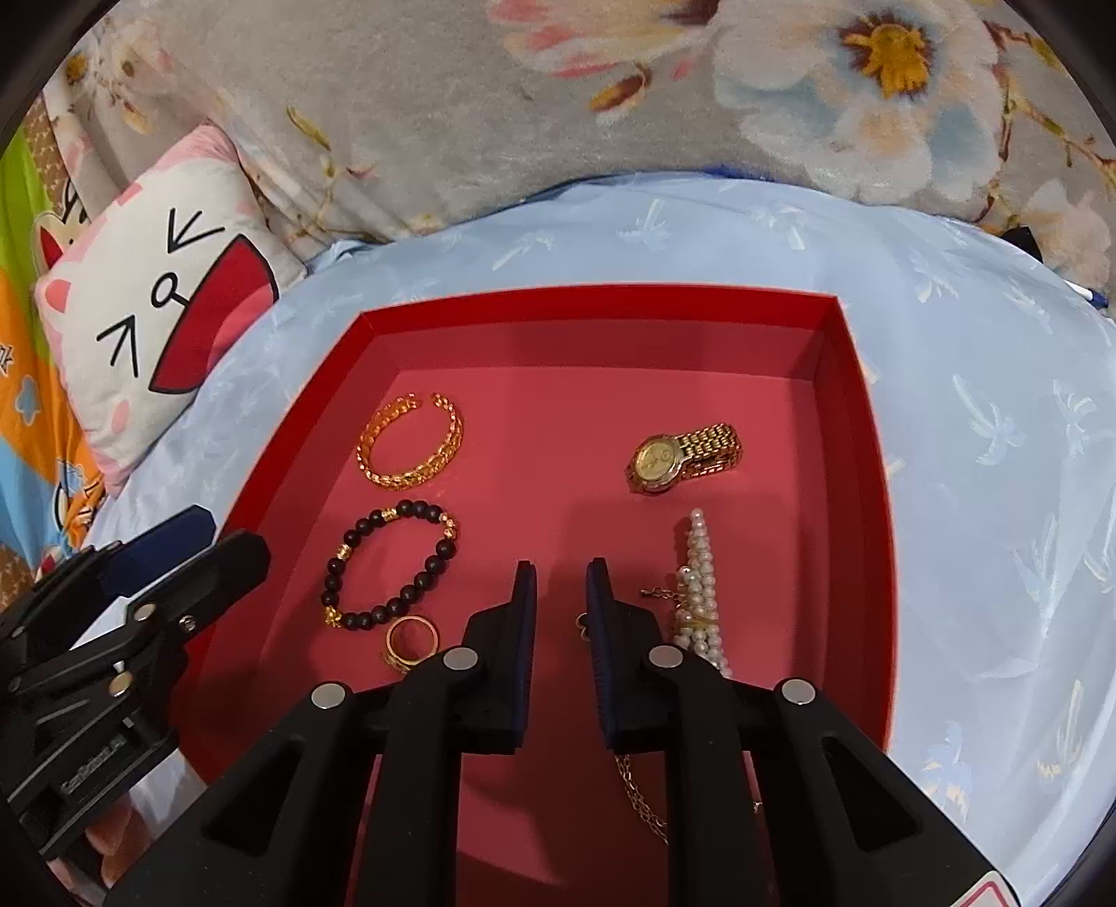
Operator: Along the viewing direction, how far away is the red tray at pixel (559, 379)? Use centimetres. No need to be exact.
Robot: The depth is 21 centimetres.
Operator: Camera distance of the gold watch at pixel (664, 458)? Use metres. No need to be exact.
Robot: About 0.16 metres from the camera.
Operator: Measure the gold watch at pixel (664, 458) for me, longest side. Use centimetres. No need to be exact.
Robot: It comes to about 4 centimetres.
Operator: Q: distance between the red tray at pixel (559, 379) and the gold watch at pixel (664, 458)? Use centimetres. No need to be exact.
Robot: Estimated: 7 centimetres.
